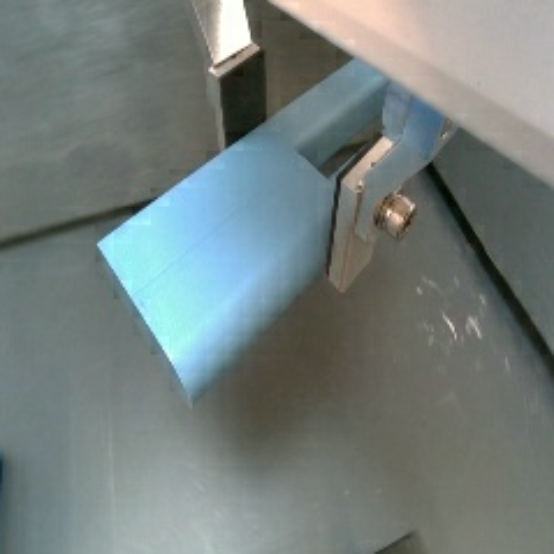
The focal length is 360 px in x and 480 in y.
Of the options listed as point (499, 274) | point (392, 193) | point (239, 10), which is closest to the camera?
point (392, 193)

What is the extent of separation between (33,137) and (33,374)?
0.400ft

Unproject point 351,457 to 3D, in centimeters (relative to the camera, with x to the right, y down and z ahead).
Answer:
(4.0, 7.3, 19.3)

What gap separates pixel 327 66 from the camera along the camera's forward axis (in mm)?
278

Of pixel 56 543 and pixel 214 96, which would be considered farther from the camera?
pixel 56 543

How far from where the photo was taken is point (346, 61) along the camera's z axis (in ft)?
0.92

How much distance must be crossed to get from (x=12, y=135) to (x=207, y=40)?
18.9 cm

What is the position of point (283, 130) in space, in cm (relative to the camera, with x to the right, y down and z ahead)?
(0.3, -4.7, 15.5)

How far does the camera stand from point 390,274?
9.68 inches

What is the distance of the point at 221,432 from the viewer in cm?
19.9

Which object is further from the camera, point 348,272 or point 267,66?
point 267,66

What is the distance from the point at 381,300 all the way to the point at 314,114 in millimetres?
113

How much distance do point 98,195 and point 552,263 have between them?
0.30 metres

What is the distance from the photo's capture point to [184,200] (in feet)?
0.43

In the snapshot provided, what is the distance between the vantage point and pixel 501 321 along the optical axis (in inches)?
9.03

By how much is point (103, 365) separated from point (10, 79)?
0.516 feet

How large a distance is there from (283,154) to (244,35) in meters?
0.04

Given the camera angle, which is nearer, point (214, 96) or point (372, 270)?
point (214, 96)

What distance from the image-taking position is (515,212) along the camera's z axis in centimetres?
23.5

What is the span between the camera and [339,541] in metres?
0.17

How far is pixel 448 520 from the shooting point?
17.9 centimetres

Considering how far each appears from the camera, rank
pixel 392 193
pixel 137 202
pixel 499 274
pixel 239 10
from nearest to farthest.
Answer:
pixel 392 193, pixel 239 10, pixel 499 274, pixel 137 202

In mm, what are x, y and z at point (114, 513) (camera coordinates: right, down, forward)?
(-82, 90, 180)
